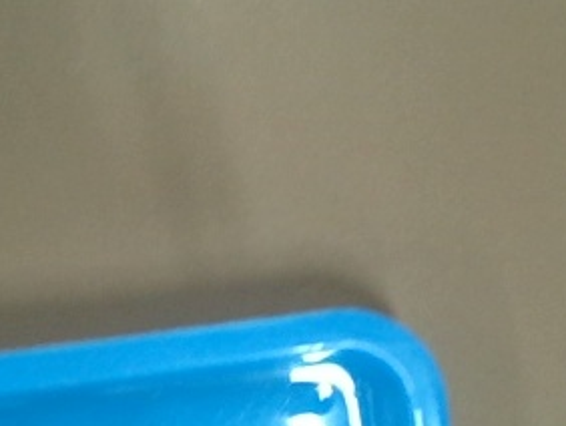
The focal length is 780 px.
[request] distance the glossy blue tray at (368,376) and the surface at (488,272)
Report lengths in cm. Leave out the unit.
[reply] 6.4
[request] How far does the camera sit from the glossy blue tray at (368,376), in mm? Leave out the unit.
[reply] 292
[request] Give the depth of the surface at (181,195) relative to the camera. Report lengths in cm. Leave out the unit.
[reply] 29.5
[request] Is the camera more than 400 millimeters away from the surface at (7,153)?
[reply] nope
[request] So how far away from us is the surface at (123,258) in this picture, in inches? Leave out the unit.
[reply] 11.5
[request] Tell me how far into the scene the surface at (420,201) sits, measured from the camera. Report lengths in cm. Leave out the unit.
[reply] 30.7
